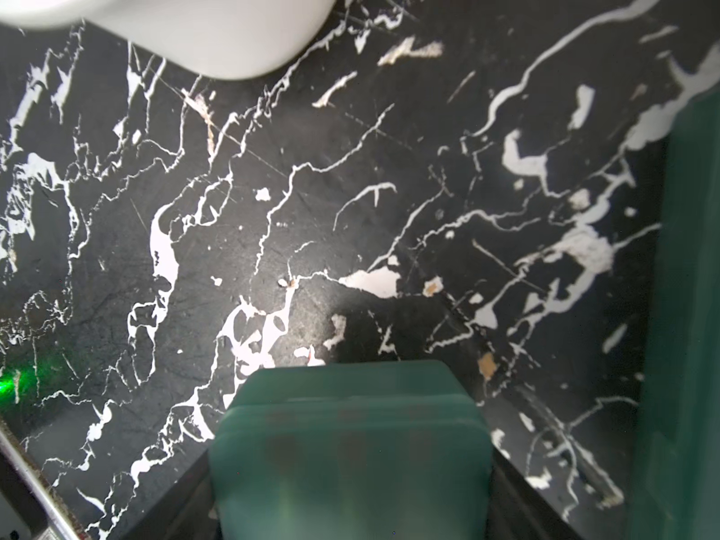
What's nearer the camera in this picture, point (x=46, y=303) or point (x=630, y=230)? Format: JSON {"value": "point (x=630, y=230)"}
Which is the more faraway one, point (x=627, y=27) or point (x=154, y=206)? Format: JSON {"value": "point (x=154, y=206)"}
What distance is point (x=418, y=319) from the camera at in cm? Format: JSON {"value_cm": 11.3}
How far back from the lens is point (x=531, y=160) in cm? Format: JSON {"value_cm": 9.8}
